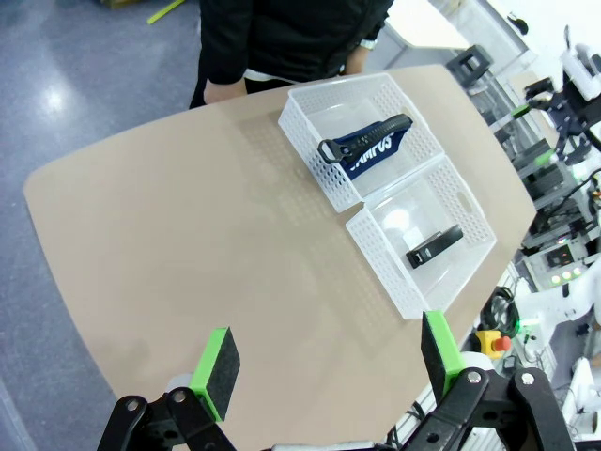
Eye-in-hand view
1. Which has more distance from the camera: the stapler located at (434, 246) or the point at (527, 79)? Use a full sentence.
Depth comparison of the point at (527, 79) and the stapler located at (434, 246): the farther is the point at (527, 79).
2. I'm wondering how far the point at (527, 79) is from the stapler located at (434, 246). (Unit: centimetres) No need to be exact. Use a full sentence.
The distance from the stapler located at (434, 246) to the point at (527, 79) is 269 centimetres.
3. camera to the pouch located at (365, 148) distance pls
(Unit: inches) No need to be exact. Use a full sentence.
Along the camera's viewing axis, the pouch located at (365, 148) is 21 inches out.
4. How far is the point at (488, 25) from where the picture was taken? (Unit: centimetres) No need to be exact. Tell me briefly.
The depth of the point at (488, 25) is 313 centimetres.
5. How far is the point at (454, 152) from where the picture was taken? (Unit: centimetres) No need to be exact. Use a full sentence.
The distance from the camera to the point at (454, 152) is 81 centimetres.
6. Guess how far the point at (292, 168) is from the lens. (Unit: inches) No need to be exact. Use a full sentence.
Looking through the camera, the point at (292, 168) is about 22 inches away.
